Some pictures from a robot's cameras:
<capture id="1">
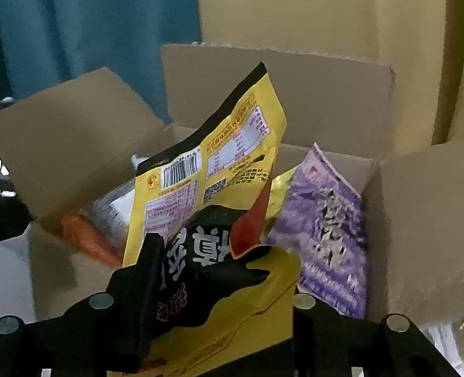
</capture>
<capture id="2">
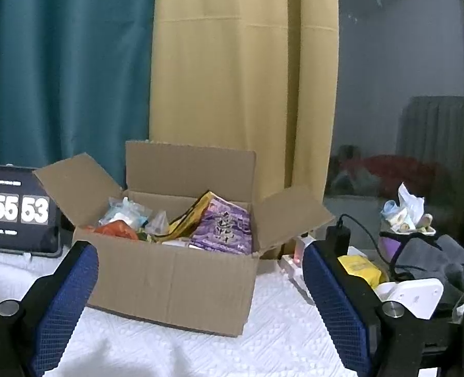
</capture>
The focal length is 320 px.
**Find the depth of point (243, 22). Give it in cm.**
I'd estimate 50.6 cm.

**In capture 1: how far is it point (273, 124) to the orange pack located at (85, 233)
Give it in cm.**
Roughly 16.0 cm.

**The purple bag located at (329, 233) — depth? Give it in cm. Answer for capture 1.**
Approximately 24.6 cm.

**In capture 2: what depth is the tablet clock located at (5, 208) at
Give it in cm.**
51.3 cm or so.

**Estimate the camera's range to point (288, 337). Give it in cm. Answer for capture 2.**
43.1 cm from the camera.

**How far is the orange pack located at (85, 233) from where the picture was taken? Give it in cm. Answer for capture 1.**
Around 20.9 cm.

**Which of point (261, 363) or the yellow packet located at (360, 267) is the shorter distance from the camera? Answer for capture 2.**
Point (261, 363) is closer to the camera.

